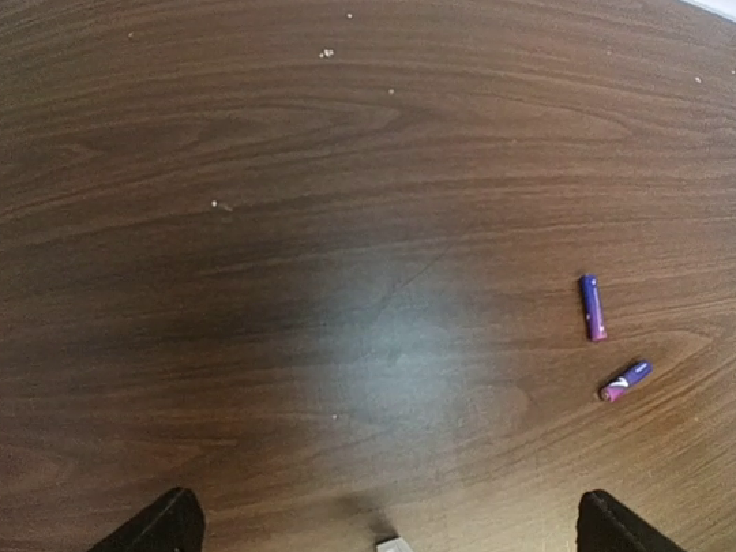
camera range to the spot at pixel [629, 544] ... 7 cm.
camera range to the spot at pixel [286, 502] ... 22 cm.
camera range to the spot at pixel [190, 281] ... 24 cm.
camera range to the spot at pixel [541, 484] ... 24 cm.
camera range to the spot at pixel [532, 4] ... 37 cm.
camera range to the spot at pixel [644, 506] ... 24 cm.
